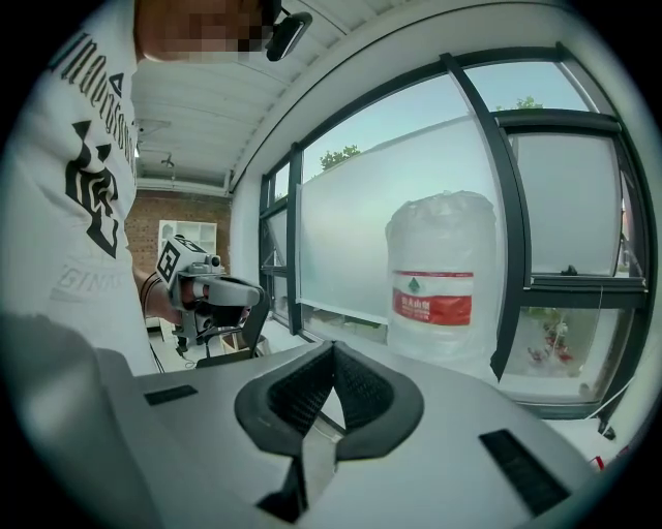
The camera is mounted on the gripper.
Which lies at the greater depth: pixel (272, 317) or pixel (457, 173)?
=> Pixel (272, 317)
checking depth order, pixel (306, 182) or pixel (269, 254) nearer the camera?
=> Pixel (306, 182)
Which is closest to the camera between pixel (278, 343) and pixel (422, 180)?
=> Pixel (422, 180)
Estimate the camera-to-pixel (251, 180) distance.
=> 2.14m
